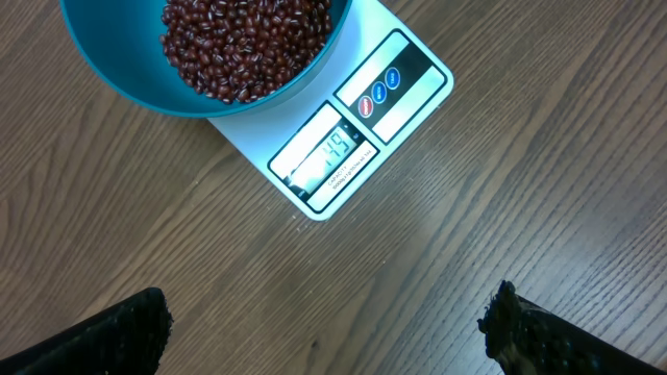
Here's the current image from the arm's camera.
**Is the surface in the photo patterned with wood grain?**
Yes, it is.

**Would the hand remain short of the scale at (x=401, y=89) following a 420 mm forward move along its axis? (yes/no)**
No.

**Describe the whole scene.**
A blue bowl holding dark reddish-brown beans sits on a white digital kitchen scale, near the top of the view. The scale rests on a brown wood-grain surface, most of which is empty. Two black gripper fingers reach in from the lower left and lower right.

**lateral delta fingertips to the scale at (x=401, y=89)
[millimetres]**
49 mm right.

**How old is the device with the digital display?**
The photo can't show its age.

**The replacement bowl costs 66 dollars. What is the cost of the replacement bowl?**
66 dollars

